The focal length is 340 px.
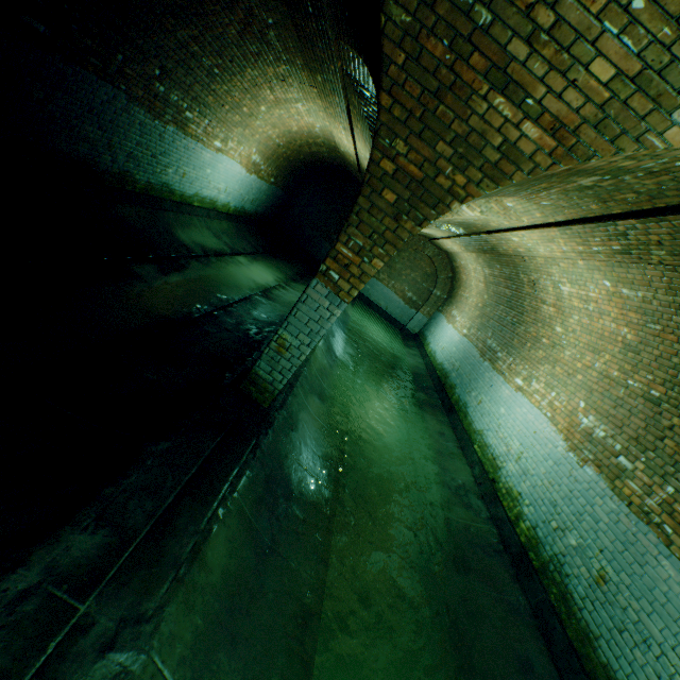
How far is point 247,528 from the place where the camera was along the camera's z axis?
303 centimetres

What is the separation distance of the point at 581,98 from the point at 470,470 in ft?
22.5

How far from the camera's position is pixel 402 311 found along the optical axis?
18.7 meters

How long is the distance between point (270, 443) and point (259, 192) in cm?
1205

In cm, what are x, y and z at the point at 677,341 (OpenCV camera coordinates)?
(442, 2, 445)

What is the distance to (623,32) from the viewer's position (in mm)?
1856

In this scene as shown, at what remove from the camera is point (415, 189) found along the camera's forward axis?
3031 mm

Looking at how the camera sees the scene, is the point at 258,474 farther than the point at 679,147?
Yes

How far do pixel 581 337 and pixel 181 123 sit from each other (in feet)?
30.5

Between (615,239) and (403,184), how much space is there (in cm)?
307

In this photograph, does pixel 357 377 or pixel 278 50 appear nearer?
pixel 278 50

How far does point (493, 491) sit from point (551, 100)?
6.35 metres

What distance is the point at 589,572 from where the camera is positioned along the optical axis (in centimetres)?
438

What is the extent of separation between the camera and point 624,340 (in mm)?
5438

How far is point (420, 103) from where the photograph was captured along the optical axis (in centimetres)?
264

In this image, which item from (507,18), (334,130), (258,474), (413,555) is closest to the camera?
(507,18)

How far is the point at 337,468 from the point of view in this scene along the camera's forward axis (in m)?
4.97

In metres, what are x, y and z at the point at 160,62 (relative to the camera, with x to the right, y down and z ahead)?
(-3.05, -4.74, 5.80)

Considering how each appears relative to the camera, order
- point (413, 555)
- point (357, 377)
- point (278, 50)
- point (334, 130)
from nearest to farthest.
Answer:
point (413, 555) < point (278, 50) < point (357, 377) < point (334, 130)

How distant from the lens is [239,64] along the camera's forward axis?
6812mm

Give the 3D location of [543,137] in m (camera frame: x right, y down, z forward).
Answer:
(1.46, -1.45, 2.44)

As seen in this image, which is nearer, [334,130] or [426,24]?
[426,24]

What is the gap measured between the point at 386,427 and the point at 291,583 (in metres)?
4.75
